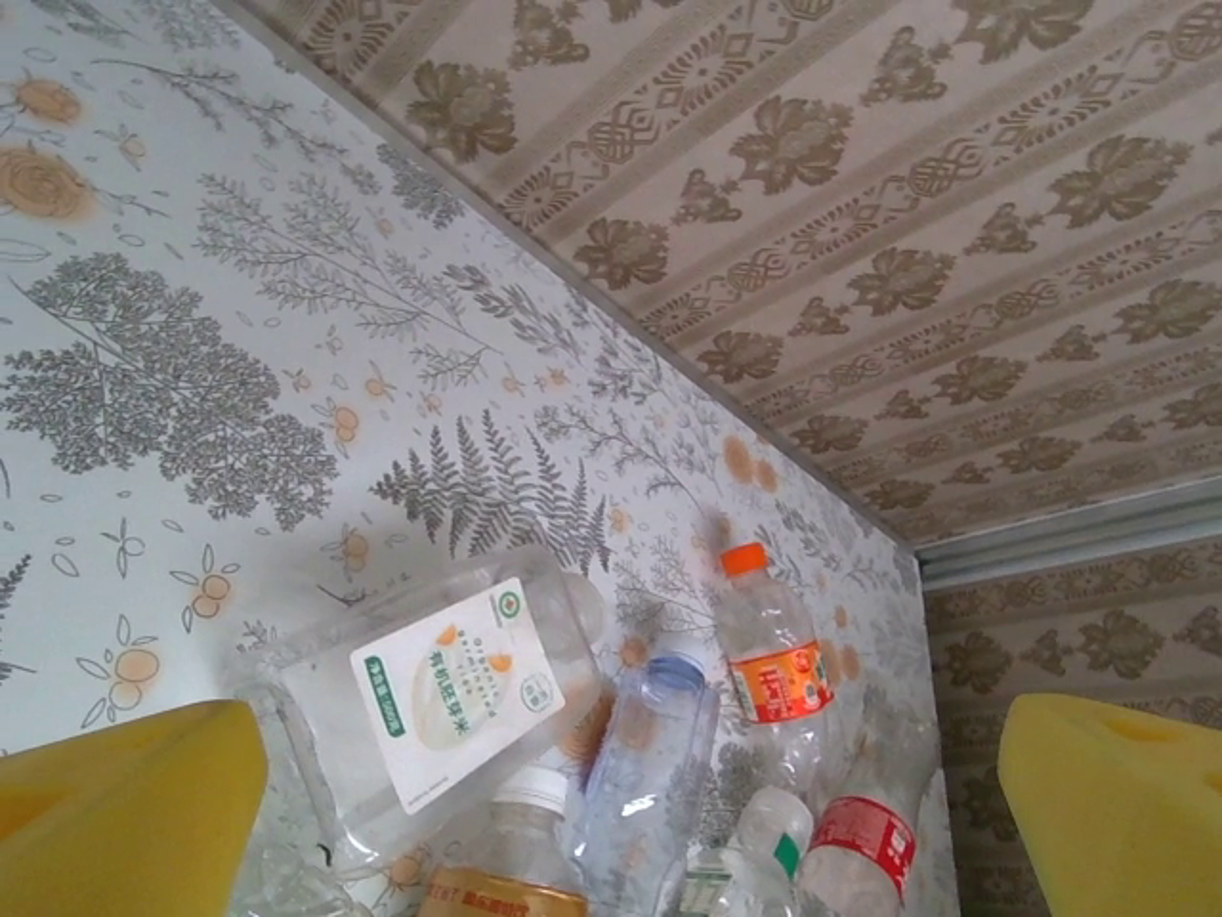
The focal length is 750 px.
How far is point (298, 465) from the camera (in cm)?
32.0
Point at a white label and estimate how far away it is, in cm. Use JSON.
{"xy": [461, 682], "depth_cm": 28.7}
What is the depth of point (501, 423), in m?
0.416
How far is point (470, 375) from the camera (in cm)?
41.0
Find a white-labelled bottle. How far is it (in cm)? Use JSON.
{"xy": [739, 879], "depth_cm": 38.3}
